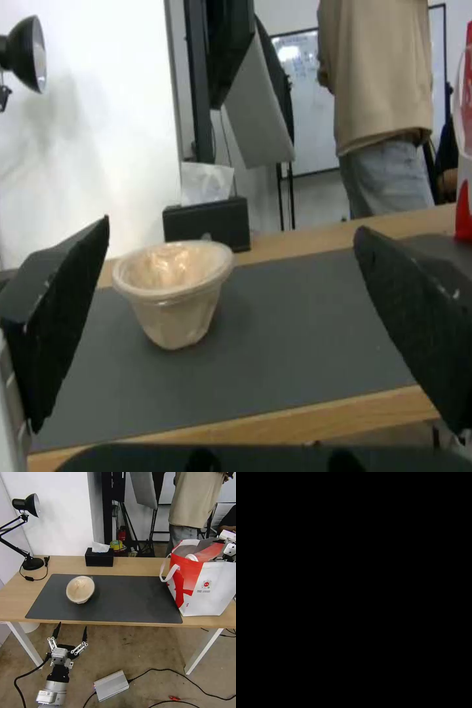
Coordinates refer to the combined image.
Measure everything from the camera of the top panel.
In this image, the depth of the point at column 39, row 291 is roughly 8.8cm.
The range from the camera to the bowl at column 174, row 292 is 30.7cm.
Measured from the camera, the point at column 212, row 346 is 36.9cm away.
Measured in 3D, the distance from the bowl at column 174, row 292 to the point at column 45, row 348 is 22.0cm.
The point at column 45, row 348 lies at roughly 8.8cm from the camera.
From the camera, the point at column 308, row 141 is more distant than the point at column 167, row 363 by 253.3cm.
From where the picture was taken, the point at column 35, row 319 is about 8.3cm away.
